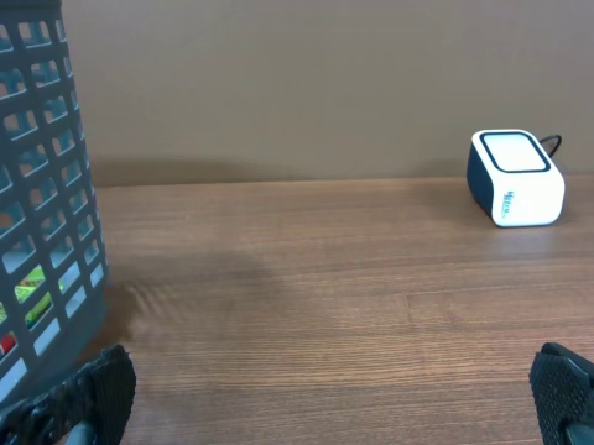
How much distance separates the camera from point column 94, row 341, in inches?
approx. 14.1 in
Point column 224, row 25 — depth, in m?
approx. 0.531 m
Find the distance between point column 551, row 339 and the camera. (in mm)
approx. 316 mm
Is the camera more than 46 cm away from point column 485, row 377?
no
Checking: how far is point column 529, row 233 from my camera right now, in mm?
approx. 460 mm
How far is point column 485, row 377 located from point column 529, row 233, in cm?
approx. 24.2 cm
